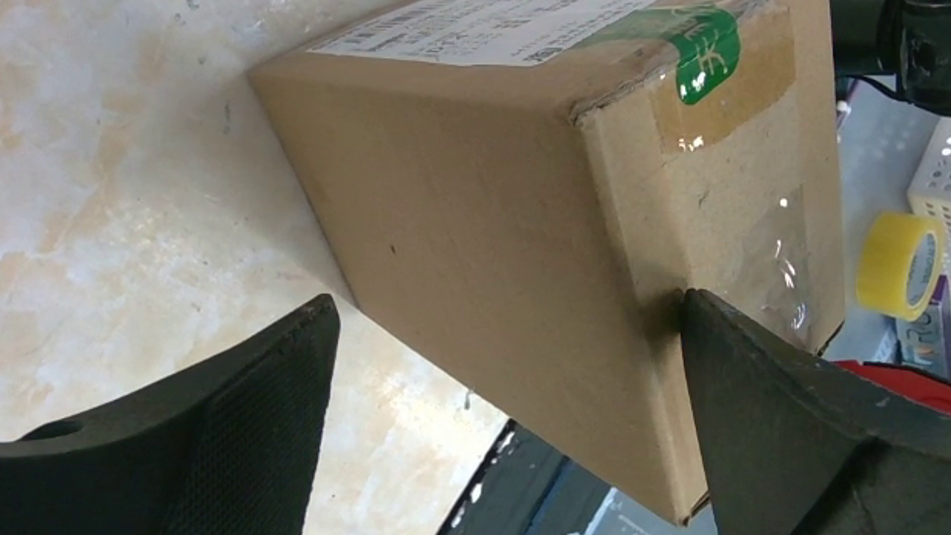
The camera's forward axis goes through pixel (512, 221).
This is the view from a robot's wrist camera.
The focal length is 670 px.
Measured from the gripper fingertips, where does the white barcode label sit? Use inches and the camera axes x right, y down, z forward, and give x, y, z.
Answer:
[0.2, -2.6, 0.8]
